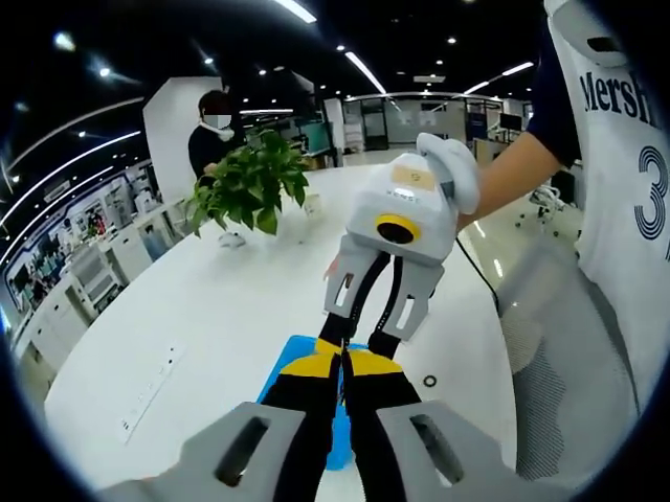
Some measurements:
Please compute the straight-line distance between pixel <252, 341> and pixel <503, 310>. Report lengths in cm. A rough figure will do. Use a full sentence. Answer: The Euclidean distance from pixel <252, 341> to pixel <503, 310> measures 48 cm.
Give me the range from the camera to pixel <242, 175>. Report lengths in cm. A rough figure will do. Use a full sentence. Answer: The range from the camera to pixel <242, 175> is 51 cm.
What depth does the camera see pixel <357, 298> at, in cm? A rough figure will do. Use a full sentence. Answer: The camera sees pixel <357, 298> at a depth of 17 cm.
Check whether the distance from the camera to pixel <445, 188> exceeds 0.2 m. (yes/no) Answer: no
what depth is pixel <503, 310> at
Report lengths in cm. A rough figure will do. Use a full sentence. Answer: From the viewpoint of this photo, pixel <503, 310> is 33 cm away.
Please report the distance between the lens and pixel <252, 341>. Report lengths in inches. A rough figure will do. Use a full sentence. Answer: In camera coordinates, pixel <252, 341> has a depth of 14 in.
